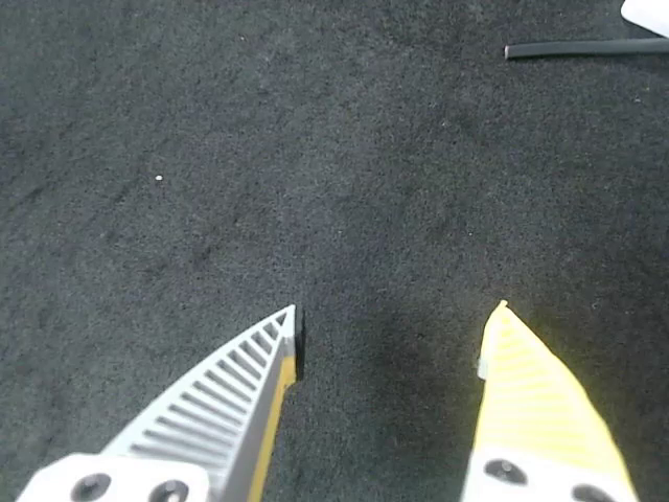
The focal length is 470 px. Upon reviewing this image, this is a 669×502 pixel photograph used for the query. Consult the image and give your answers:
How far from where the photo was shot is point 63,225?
0.17m

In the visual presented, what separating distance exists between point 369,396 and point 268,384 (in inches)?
2.60

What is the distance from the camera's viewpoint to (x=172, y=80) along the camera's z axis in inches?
7.12

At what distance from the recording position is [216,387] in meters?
0.10

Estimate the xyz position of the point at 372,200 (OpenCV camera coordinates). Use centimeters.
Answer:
(1.7, -1.6, 16.8)

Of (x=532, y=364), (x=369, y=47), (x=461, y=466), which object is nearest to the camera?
(x=532, y=364)

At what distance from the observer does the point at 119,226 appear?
0.17 m

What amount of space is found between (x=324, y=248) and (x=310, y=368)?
0.04 meters

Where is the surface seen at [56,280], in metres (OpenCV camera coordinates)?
(-0.095, 0.013, 0.171)

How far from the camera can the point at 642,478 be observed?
14.7cm

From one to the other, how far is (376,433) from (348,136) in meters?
0.10

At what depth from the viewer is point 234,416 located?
0.09 metres

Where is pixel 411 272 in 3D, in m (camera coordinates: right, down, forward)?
(0.030, 0.009, 0.163)

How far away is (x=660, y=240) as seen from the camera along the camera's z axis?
0.523 ft

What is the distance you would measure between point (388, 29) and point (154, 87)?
0.298ft

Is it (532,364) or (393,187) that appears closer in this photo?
(532,364)

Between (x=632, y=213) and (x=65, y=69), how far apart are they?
0.21 meters

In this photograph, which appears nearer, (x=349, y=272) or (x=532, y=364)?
(x=532, y=364)

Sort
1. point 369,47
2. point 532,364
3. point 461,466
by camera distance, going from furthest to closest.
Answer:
point 369,47 > point 461,466 > point 532,364

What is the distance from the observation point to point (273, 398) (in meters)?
0.10

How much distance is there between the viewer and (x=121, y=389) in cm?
16.3

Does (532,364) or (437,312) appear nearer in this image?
(532,364)

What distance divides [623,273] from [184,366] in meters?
0.15
